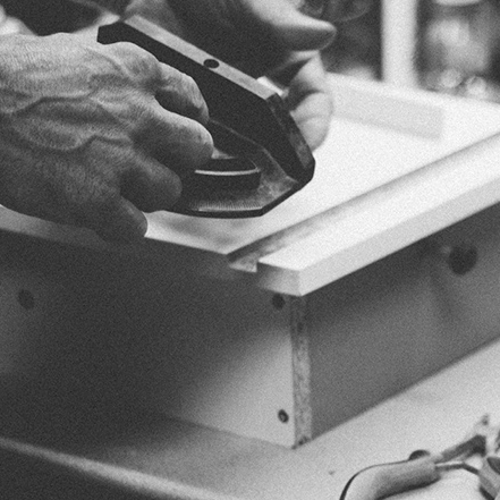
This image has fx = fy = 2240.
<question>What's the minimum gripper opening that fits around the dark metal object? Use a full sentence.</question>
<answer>The physical width of the dark metal object comes out to 7.8 cm.</answer>
